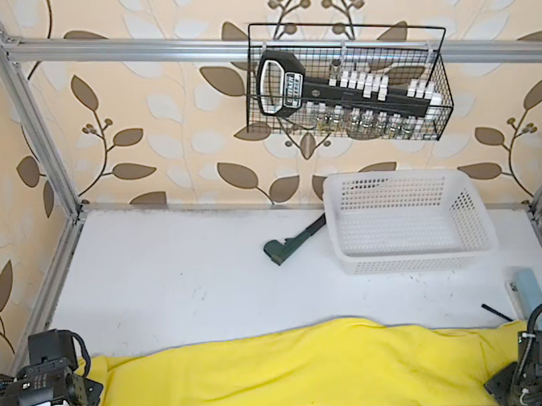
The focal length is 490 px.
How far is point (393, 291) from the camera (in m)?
1.069
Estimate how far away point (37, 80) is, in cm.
100.6
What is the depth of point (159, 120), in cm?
107.5
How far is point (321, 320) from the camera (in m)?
1.008
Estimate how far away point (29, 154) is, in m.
1.094
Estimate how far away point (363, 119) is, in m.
0.902
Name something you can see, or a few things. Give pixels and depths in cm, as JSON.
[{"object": "dark green pipe wrench", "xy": [277, 251], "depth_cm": 112.8}, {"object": "white plastic laundry basket", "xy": [405, 221], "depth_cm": 120.7}, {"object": "black tool in basket", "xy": [285, 87], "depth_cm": 86.6}]
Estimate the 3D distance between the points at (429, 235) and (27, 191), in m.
0.927
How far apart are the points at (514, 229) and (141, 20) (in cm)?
96.9
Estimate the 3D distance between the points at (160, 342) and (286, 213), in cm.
45.5
